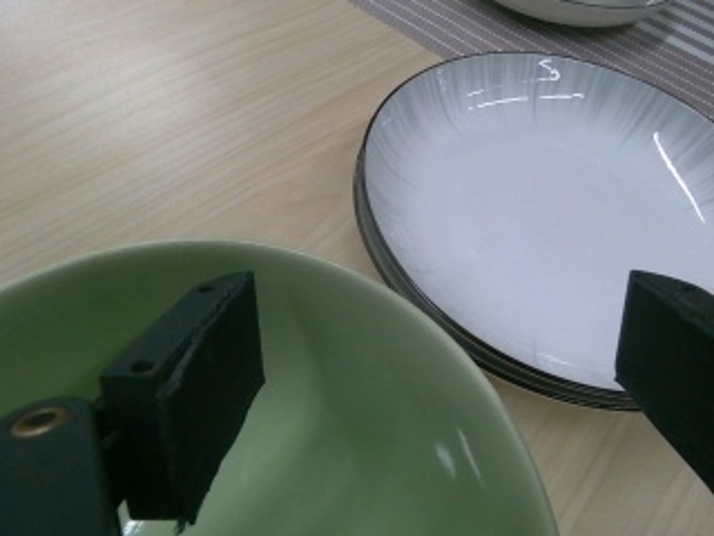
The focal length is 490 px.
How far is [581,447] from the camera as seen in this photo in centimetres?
16.9

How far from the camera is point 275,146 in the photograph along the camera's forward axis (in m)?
0.247

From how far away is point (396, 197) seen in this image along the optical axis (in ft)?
0.664

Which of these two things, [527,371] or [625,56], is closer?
[527,371]

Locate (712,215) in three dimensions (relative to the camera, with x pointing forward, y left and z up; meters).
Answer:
(0.205, -0.161, 0.024)

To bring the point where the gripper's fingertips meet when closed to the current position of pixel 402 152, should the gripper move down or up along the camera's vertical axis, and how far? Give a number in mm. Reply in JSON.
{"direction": "up", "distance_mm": 58}

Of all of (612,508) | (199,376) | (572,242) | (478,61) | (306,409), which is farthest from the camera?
(478,61)

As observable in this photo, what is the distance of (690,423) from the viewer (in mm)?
73

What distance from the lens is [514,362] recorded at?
145 mm

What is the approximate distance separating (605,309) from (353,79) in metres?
0.188

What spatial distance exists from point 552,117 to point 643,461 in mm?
165

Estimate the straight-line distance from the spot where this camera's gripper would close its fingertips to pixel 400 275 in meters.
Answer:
0.049

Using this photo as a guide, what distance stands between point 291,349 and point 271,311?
0.012 m

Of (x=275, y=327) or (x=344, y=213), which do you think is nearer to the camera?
(x=275, y=327)

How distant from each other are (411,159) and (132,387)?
0.571ft

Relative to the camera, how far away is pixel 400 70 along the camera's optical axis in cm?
28.9

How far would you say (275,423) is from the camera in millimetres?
137

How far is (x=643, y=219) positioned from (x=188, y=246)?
20.2 centimetres

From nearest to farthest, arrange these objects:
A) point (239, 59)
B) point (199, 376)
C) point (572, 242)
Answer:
point (199, 376) < point (572, 242) < point (239, 59)

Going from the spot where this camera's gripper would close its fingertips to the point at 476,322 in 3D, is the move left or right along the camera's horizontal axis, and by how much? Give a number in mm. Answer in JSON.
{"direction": "right", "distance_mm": 26}

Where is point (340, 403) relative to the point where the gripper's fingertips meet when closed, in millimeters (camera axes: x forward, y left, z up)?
(14, 23, -28)

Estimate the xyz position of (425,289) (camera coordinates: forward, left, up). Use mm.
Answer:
(180, -26, -8)

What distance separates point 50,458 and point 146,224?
0.174m

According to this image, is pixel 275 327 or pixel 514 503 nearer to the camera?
pixel 514 503

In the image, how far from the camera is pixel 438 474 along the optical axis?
107 millimetres

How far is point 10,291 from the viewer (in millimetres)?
93

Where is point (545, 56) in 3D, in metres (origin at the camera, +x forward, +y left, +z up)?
(0.237, -0.095, 0.107)
